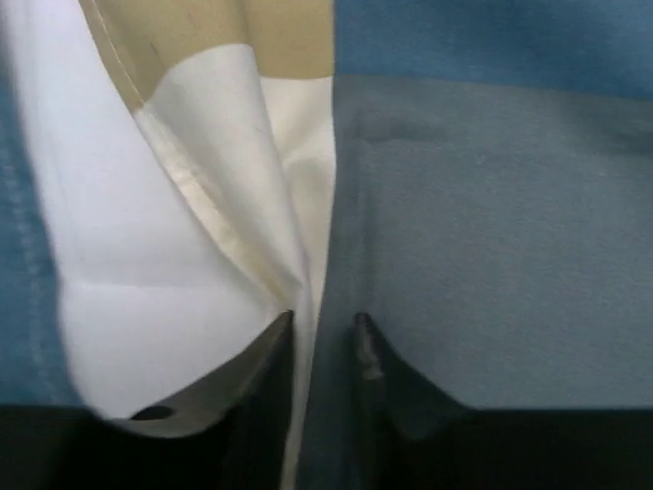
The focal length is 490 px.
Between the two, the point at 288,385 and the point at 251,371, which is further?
the point at 288,385

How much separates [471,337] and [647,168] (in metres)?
0.07

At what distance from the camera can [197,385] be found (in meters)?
0.09

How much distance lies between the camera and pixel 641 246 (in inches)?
5.54

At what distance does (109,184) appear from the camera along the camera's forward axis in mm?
145

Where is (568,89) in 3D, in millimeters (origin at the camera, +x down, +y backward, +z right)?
(-46, -144, 72)

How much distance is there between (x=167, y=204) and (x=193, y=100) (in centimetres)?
3.1

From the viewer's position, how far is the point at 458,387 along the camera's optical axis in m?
0.14

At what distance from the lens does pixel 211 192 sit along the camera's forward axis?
0.15 m

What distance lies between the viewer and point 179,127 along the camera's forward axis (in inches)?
5.74

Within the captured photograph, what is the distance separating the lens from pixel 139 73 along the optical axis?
0.15 metres

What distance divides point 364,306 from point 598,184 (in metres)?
0.08

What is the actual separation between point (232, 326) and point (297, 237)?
0.03 meters

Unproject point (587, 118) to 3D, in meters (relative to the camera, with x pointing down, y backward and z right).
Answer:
(-0.038, -0.144, 0.078)

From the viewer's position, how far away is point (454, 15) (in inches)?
5.73

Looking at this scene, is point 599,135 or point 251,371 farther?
point 599,135

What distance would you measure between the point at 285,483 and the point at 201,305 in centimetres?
5.7

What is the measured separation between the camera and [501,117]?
0.478 ft

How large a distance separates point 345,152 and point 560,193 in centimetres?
6.5

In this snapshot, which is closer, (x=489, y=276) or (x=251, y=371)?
(x=251, y=371)

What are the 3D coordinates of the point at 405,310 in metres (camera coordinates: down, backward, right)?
(0.019, -0.140, 0.023)
